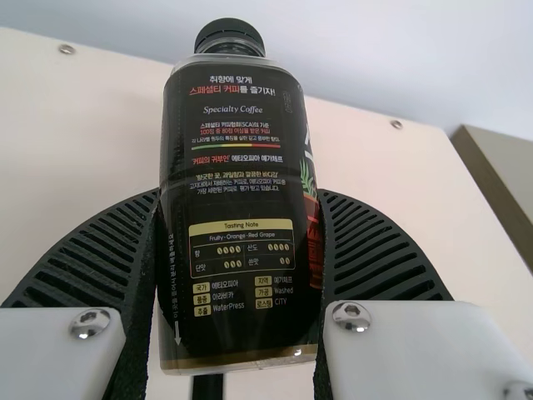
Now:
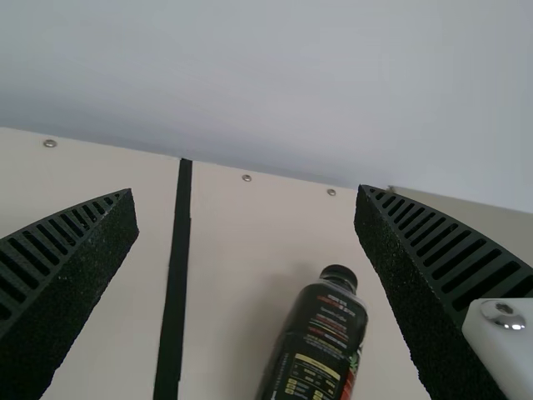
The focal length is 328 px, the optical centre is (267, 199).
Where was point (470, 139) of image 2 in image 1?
out of view
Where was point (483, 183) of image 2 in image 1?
out of view
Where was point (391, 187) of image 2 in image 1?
[464, 127]
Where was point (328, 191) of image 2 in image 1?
[392, 122]
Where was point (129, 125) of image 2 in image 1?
[160, 33]
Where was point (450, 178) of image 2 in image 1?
out of view
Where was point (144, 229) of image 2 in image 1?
hidden
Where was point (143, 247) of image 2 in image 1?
hidden
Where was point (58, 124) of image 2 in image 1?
[78, 31]
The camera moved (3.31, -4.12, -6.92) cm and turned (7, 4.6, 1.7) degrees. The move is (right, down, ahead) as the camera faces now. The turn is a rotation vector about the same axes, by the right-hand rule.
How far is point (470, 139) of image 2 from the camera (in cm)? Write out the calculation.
In image 1: out of view, so can't triangulate
Depth ≈ 56.5 cm
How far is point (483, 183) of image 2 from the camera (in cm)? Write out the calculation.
In image 1: out of view, so can't triangulate
Depth ≈ 64.3 cm
